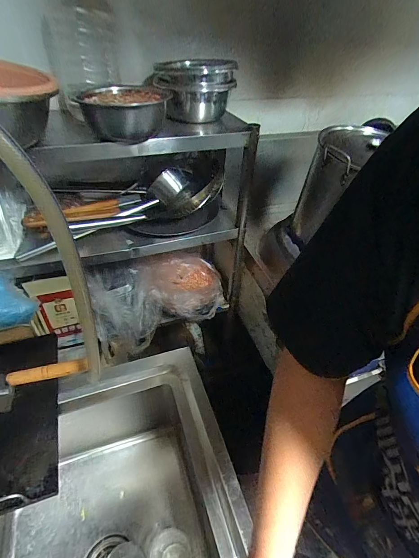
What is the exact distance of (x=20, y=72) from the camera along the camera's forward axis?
2.437 feet

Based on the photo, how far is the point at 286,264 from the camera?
1.018 meters

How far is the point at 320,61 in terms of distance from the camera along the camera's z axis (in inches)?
43.86

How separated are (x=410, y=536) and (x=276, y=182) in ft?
3.927

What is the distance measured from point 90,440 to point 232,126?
102.8 cm

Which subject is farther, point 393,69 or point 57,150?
point 393,69

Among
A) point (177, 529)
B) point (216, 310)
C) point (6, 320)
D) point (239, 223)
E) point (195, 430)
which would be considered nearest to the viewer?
point (195, 430)

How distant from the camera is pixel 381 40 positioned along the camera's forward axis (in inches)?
46.51

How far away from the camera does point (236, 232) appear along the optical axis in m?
1.051

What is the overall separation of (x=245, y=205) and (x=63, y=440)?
0.828m

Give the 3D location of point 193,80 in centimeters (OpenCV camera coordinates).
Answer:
(-4.0, -51.6, 79.4)

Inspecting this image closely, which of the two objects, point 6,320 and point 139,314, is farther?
point 139,314

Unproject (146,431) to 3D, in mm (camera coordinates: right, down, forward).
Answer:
(-177, 430, 865)

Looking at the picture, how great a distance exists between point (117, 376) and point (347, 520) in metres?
0.517

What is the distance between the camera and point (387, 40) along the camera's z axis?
1.184m

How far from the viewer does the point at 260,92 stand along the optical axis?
3.326 ft

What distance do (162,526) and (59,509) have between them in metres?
0.252

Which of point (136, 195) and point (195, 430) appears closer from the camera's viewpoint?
point (195, 430)

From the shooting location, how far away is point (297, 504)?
35.2 centimetres

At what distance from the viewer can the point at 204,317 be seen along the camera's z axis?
1.217 meters

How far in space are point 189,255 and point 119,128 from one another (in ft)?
2.284

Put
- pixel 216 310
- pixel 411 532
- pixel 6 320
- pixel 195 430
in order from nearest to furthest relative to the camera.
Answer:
pixel 411 532 → pixel 195 430 → pixel 6 320 → pixel 216 310

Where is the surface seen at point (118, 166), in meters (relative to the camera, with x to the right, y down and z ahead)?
(-0.326, -0.402, 1.097)
